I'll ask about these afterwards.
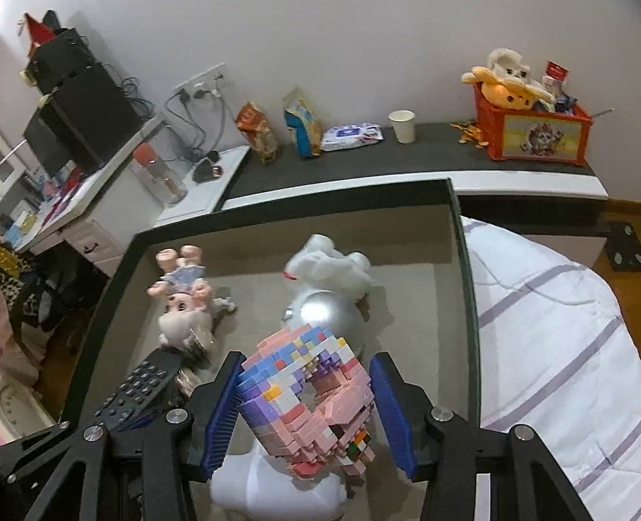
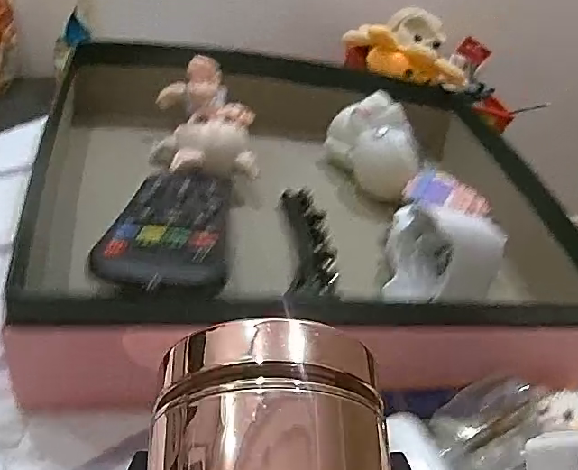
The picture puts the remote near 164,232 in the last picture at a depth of 0.190 m.
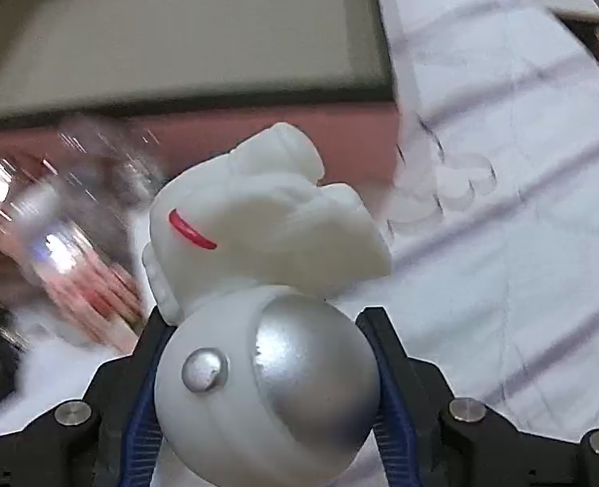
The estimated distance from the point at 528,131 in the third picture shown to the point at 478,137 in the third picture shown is 0.030 m.
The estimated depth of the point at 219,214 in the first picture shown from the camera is 0.218 m.
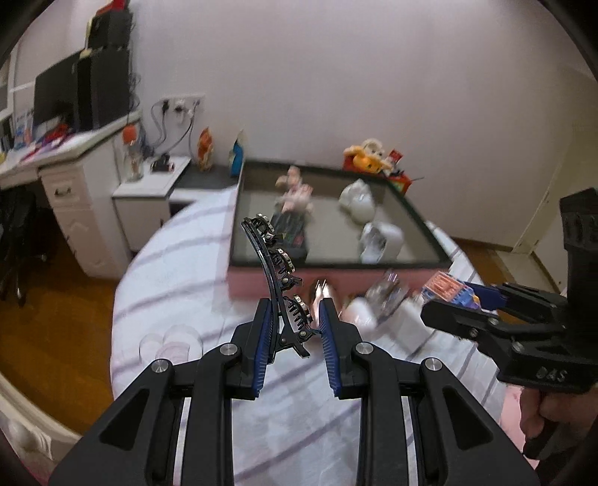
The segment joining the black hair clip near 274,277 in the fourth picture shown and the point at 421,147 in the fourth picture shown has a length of 1.460 m.
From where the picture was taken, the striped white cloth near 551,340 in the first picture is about 0.132 m away.
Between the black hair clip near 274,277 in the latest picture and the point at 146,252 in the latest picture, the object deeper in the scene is the point at 146,252 in the latest picture.
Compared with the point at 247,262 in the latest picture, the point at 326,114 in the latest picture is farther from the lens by 0.830 m.
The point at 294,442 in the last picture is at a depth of 0.136 m.
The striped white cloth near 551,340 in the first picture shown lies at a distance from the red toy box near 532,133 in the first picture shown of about 0.724 m.
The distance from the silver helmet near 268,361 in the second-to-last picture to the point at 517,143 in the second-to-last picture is 0.201 m.
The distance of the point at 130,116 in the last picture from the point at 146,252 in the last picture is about 1.037 m.
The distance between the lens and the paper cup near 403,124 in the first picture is 0.781 m.
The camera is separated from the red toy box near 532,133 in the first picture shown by 0.577 m.
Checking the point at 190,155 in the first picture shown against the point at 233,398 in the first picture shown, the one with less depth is the point at 233,398 in the first picture shown.
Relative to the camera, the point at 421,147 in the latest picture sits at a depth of 1.172 m.
